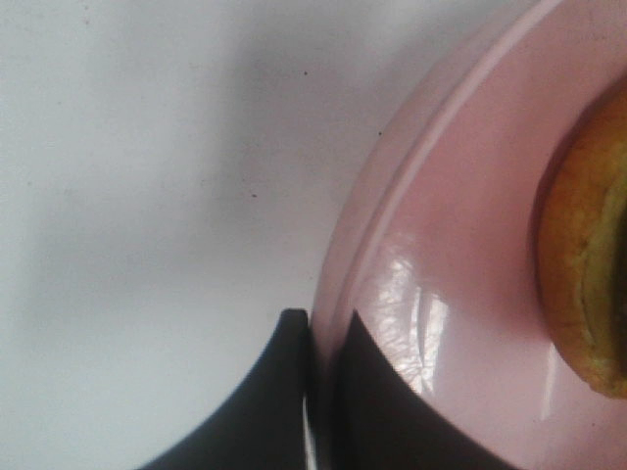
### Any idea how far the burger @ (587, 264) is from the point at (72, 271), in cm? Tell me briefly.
The distance of the burger @ (587, 264) from the point at (72, 271) is about 14.6 cm.

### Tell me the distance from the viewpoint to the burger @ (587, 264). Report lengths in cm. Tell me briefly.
The depth of the burger @ (587, 264) is 12.6 cm.

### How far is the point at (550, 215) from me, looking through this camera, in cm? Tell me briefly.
The camera is separated from the point at (550, 215) by 13.2 cm.

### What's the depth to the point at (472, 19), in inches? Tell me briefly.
The point at (472, 19) appears at a camera distance of 7.2 in.

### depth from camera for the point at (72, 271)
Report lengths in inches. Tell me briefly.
The point at (72, 271) is at a depth of 5.9 in.

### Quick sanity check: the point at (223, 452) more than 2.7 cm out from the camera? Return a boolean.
true

